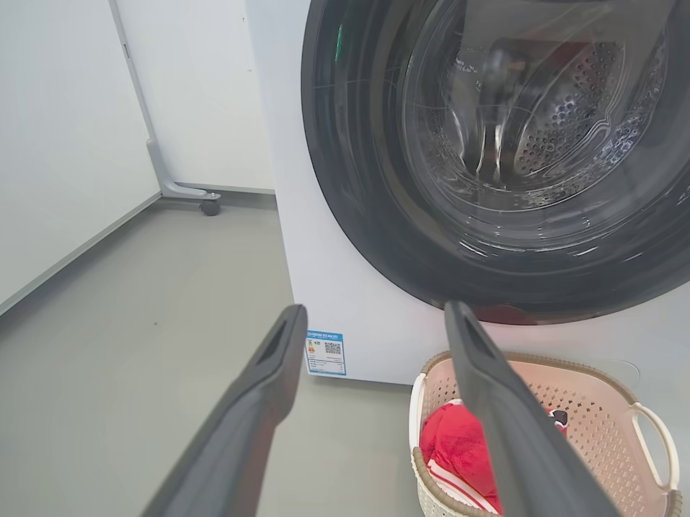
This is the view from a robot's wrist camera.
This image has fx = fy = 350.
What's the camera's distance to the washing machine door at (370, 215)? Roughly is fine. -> 37 cm.
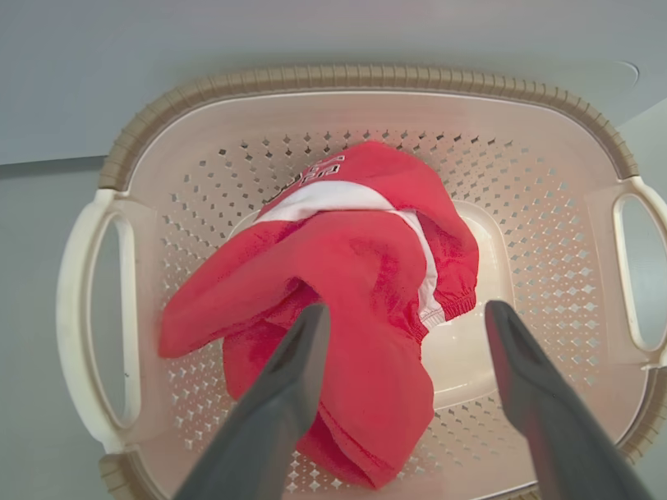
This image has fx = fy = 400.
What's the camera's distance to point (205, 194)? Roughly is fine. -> 23 cm.
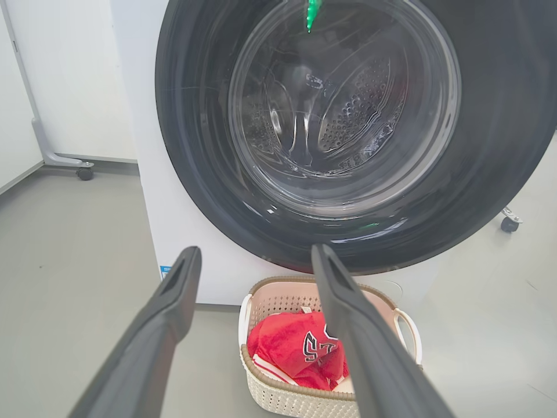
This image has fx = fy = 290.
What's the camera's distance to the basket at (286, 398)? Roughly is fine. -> 37 cm.
